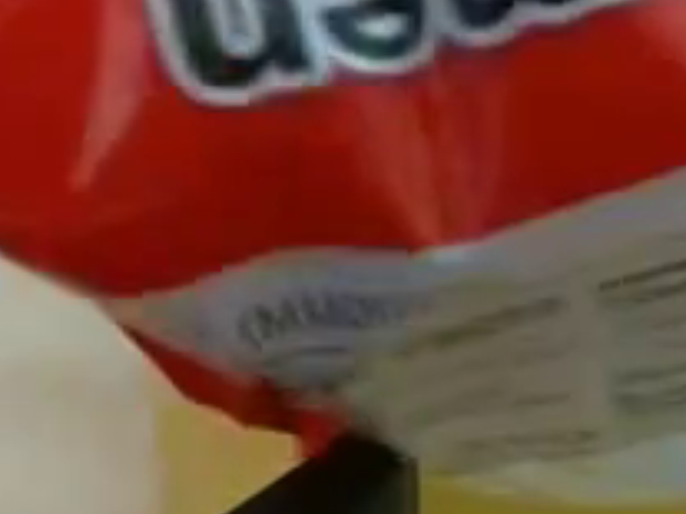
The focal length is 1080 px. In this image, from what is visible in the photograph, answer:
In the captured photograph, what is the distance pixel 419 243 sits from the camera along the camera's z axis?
0.065 meters

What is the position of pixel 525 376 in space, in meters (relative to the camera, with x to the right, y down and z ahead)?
(0.014, 0.009, 0.082)

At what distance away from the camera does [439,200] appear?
0.063 meters

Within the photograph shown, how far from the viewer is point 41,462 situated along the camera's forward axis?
16.4 centimetres

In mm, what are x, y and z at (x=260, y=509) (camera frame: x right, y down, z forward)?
(-6, 19, 83)

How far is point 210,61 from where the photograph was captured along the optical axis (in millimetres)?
61

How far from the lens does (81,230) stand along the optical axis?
0.216 feet

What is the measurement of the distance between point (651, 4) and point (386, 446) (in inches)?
1.97

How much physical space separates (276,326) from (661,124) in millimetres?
30

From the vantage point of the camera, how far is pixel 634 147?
0.059 metres

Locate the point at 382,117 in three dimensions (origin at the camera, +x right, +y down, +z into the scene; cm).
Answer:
(0.2, -0.8, 6.1)

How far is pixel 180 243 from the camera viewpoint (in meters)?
0.066

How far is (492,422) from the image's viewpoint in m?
0.090

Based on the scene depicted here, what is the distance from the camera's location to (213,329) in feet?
0.244

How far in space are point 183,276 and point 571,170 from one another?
2.5 cm
